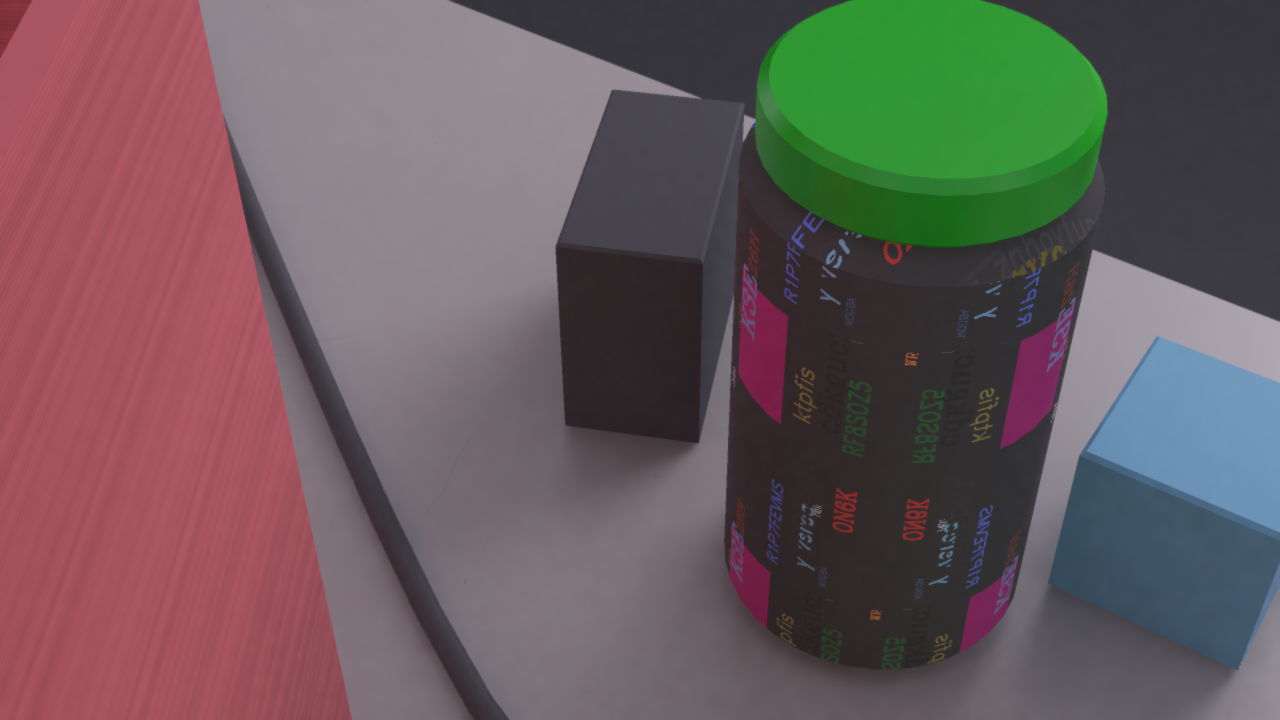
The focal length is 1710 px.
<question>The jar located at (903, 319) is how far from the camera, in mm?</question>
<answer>Approx. 303 mm.</answer>
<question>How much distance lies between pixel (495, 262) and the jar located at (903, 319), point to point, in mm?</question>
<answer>Approx. 202 mm.</answer>
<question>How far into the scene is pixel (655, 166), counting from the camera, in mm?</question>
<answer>Approx. 415 mm.</answer>
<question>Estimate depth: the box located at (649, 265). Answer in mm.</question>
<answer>Approx. 393 mm.</answer>
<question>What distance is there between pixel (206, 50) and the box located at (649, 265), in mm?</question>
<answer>Approx. 186 mm.</answer>
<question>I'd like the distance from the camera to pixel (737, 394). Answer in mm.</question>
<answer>Approx. 352 mm.</answer>
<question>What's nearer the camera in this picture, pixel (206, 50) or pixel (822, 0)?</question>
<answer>Pixel (206, 50).</answer>
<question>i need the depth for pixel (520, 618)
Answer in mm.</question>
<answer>Approx. 391 mm.</answer>
